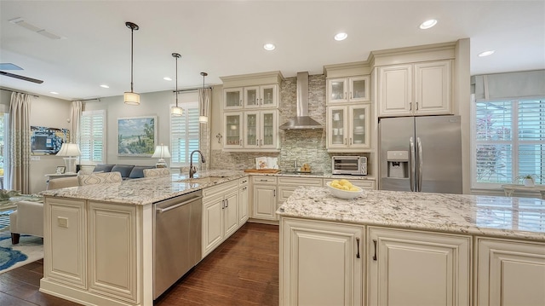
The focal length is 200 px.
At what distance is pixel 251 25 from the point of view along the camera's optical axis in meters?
2.47

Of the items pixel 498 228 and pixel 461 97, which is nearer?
pixel 498 228

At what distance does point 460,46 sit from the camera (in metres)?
2.74

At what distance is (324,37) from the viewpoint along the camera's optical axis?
107 inches

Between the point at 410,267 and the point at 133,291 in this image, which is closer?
the point at 410,267

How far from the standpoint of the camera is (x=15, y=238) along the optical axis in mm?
2717

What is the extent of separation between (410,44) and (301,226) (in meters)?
3.14

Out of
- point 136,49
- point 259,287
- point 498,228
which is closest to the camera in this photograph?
point 498,228

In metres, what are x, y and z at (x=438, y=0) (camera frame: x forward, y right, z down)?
(2.04, 1.70, -1.56)

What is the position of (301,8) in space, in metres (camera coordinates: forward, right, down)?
(2.16, 0.32, -1.56)

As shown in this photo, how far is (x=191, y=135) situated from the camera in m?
5.04

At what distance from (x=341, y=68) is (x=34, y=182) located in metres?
8.10

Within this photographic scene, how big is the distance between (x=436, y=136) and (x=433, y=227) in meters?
2.24

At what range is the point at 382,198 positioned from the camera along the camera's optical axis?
1653 mm

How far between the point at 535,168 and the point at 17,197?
32.8 feet

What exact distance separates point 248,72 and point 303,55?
1.17 m

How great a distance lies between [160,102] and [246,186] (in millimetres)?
3472

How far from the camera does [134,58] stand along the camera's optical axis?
3.31 metres

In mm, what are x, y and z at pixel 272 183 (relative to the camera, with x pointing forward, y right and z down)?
(3697, -8, 567)

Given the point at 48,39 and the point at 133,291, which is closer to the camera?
the point at 133,291

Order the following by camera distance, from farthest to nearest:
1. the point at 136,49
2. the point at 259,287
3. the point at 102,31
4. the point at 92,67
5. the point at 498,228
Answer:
the point at 92,67, the point at 136,49, the point at 102,31, the point at 259,287, the point at 498,228

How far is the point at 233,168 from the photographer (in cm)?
458

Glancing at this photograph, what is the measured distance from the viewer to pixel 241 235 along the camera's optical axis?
3227 mm
